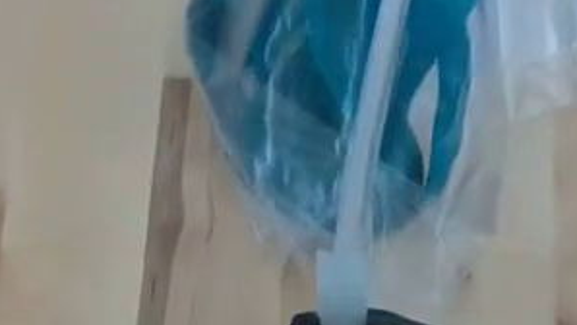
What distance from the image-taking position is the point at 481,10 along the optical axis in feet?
0.731

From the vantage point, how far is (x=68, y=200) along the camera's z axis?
0.200 meters

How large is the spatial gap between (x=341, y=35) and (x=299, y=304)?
8.5cm

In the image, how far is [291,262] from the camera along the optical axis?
197mm

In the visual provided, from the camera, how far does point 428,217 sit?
203mm

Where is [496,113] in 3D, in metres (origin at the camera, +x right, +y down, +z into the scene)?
(0.070, -0.016, 0.214)

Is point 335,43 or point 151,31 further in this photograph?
point 151,31

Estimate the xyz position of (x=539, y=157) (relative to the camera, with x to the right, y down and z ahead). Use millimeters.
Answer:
(83, -1, 210)

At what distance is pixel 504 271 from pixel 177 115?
118mm

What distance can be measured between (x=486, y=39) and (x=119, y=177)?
13.2 centimetres

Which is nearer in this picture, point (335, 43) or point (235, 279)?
point (335, 43)

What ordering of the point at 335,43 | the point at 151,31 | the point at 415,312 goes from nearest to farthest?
the point at 335,43, the point at 415,312, the point at 151,31

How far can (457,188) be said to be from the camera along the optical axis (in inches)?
8.10

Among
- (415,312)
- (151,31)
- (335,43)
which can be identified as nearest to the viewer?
(335,43)

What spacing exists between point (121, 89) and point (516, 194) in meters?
0.135

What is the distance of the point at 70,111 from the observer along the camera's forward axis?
0.684 feet

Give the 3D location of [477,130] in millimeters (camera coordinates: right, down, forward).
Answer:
(63, -10, 212)

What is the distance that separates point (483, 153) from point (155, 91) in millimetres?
110

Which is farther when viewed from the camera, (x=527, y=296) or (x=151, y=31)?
(x=151, y=31)

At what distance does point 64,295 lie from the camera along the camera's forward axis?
191mm

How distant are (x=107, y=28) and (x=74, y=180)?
0.054 metres

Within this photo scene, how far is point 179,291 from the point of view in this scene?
0.633 ft

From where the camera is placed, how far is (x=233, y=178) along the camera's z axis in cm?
20.4
